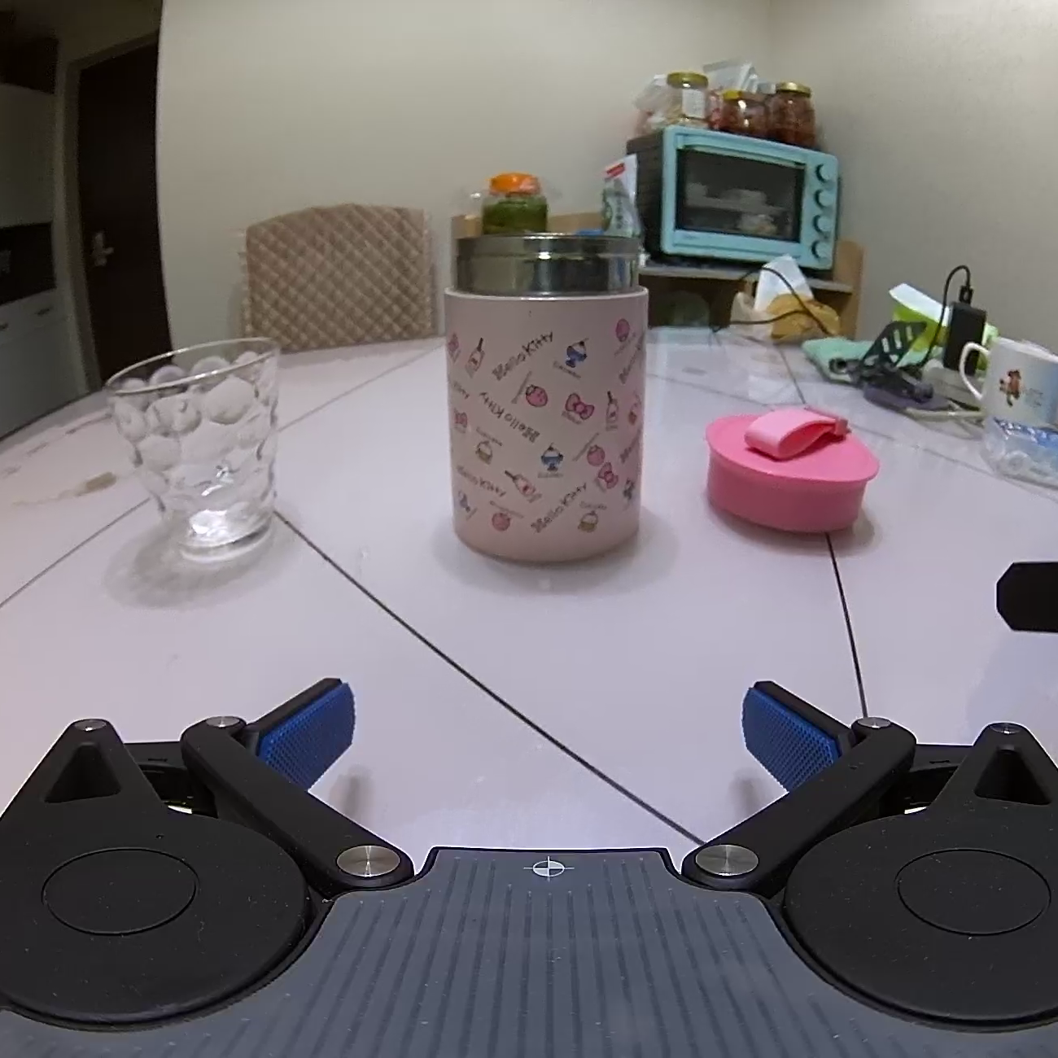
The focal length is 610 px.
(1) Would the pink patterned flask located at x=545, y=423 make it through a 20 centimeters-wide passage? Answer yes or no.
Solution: Yes.
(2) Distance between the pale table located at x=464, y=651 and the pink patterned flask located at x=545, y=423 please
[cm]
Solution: About 8.7 centimeters.
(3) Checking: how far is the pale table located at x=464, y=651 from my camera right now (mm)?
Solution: About 204 millimeters.
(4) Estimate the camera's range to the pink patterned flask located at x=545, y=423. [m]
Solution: About 0.223 meters.
